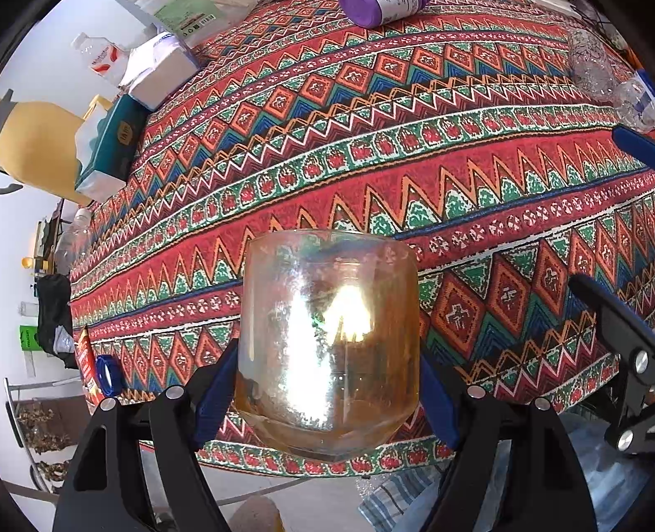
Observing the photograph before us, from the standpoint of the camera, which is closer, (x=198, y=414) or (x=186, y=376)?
(x=198, y=414)

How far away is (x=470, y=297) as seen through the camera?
0.436ft

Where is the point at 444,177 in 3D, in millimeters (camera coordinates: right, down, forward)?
(76, -58, 147)

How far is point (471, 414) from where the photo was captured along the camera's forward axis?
61 millimetres

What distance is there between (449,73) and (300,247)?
21.3cm

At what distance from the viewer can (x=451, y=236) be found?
141 millimetres

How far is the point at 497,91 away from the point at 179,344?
350mm

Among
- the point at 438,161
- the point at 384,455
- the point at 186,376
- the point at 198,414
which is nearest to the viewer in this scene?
the point at 198,414

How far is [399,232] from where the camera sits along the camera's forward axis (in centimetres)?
15.0

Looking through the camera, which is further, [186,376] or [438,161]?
[186,376]

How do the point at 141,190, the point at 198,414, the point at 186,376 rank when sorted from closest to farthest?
the point at 198,414, the point at 186,376, the point at 141,190

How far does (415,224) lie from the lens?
148mm

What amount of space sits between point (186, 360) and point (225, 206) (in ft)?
0.43

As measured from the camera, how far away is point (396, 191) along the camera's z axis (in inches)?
6.08

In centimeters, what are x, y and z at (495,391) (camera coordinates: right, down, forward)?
(10.4, 7.6, 11.8)

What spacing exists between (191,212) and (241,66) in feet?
0.65

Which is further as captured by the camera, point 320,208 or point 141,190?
point 141,190

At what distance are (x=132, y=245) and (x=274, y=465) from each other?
26.0cm

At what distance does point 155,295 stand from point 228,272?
0.09m

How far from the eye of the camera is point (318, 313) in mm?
77

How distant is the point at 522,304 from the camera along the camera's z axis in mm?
122

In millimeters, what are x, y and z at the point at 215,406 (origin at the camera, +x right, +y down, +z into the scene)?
(-40, 50, 75)

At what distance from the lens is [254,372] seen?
0.08 meters
